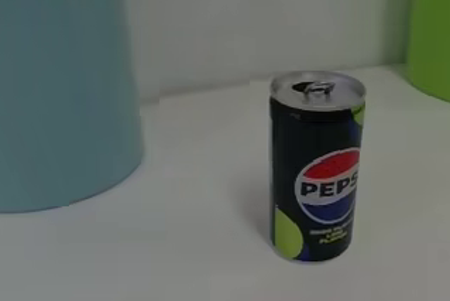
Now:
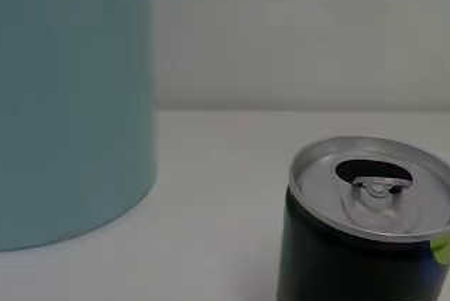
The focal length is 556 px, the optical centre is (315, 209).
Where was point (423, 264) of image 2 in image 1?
[349, 124]
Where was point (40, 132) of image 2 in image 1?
[79, 115]
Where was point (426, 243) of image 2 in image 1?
[349, 110]
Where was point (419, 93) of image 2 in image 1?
[315, 60]
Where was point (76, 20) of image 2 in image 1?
[95, 35]
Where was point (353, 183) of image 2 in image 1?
[304, 91]
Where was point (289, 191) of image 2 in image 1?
[272, 98]
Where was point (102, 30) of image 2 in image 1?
[109, 40]
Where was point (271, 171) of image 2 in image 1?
[224, 130]
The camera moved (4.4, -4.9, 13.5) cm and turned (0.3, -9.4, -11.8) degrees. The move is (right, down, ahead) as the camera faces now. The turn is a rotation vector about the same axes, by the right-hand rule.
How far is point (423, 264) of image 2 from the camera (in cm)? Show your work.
Match in image 1: (349, 124)
Lens distortion: small
With the camera's turn undone = (349, 124) rotated by (-0.3, 9.4, 11.8) degrees = (459, 143)
Disparity in y = 143 − 264 = -121 px
Pixels from centre = 143 − 209 = -66 px
Depth = (focal length × move down − pixels from centre × move ahead) / disparity = (556 × (-4.9) − (-66) × 13.5) / (-121) = (-2724.4 − (-891)) / (-121) = -1833.4 / (-121) = 15.2 cm
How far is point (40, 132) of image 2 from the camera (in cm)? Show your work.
Match in image 1: (79, 115)
Lens distortion: small
With the camera's turn undone = (79, 115) rotated by (-0.3, 9.4, 11.8) degrees = (202, 88)
Disparity in x = 202 − 40 = 162 px
Pixels from centre = 202 − 315 = -113 px
Depth = (focal length × move right − pixels from centre × move ahead) / disparity = (556 × 4.4 − (-113) × 13.5) / 162 = (2446.4 − (-1525.5)) / 162 = 3971.9 / 162 = 24.5 cm
